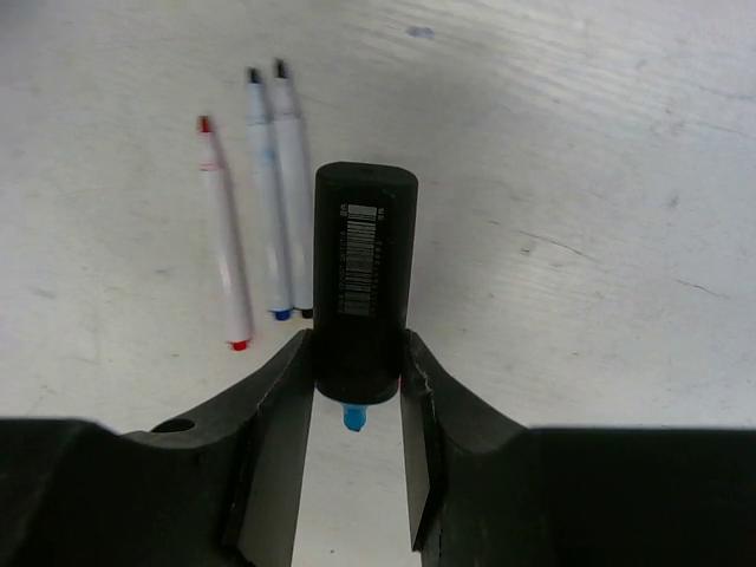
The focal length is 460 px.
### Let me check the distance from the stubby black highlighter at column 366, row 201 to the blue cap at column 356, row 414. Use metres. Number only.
0.071

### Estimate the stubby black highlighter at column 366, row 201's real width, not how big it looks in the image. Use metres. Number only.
0.025

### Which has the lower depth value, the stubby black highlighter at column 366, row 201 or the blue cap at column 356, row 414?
stubby black highlighter

